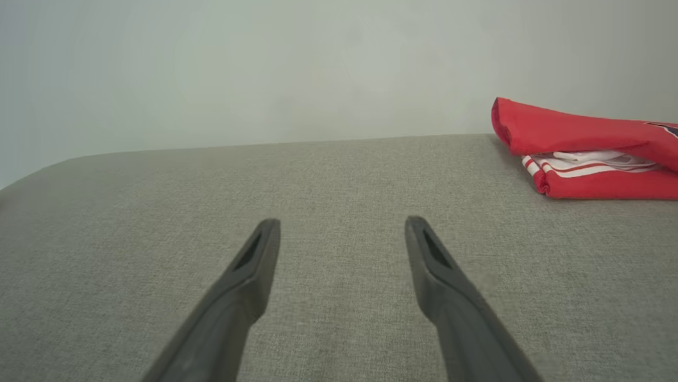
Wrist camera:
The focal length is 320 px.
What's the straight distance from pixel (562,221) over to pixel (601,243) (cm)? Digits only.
2.9
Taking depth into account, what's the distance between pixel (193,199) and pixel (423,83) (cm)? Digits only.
39.8
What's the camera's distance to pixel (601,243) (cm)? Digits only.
20.4
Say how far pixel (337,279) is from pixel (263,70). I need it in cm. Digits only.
46.5
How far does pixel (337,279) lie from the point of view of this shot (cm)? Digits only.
21.1
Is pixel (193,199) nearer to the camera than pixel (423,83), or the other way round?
pixel (193,199)
